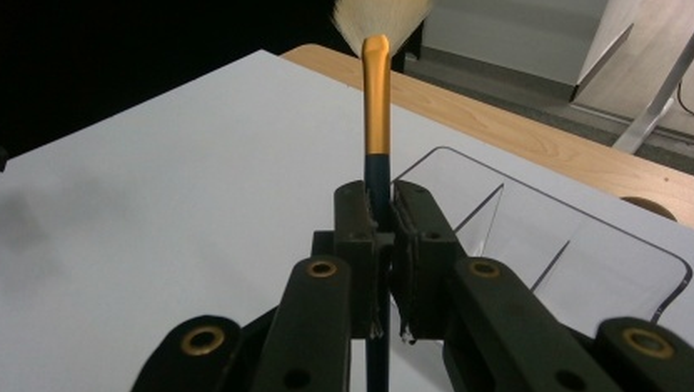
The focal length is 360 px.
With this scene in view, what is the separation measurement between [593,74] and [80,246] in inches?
77.32

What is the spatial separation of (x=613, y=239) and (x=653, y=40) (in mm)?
2354

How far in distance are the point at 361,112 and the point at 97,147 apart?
0.32 metres

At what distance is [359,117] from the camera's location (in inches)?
16.88

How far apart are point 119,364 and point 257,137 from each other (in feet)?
0.84

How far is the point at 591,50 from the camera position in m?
1.41

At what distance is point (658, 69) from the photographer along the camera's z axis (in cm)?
166.3

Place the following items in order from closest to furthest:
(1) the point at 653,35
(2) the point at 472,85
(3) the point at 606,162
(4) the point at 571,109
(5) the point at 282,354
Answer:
(5) the point at 282,354
(3) the point at 606,162
(4) the point at 571,109
(2) the point at 472,85
(1) the point at 653,35

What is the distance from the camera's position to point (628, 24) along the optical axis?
177.3 cm

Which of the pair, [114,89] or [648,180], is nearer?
[648,180]

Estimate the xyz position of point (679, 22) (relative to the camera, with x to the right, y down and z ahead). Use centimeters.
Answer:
(180.9, -94.3, 198.0)

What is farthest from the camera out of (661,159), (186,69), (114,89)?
(661,159)

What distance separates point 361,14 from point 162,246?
0.29 m

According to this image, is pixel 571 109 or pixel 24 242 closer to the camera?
pixel 24 242

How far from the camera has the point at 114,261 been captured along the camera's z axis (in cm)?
30.7

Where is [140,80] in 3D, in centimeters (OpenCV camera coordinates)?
(-50.2, -28.1, 87.6)

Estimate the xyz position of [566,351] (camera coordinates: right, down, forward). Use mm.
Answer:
(31, 22, 51)

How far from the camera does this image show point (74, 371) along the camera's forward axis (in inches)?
9.58

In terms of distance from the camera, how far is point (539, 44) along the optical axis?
149.6cm

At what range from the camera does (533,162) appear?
35.1 cm

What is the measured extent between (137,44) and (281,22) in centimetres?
46.2

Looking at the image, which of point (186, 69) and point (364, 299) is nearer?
point (364, 299)

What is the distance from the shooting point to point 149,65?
0.88 meters
